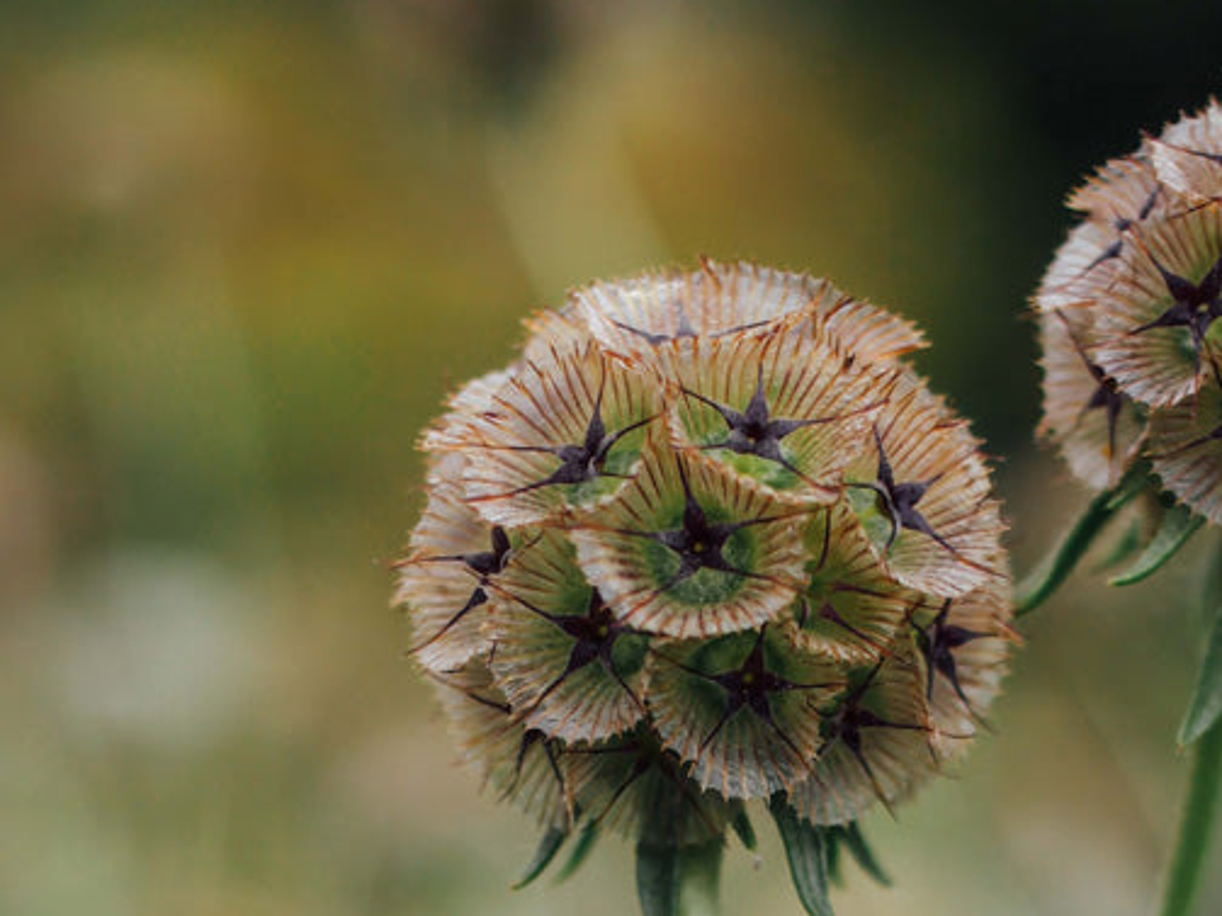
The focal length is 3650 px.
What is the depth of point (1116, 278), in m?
0.33
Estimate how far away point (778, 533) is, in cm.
30.9
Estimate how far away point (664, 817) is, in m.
0.31
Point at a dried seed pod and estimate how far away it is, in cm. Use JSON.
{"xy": [708, 562], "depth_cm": 30.9}
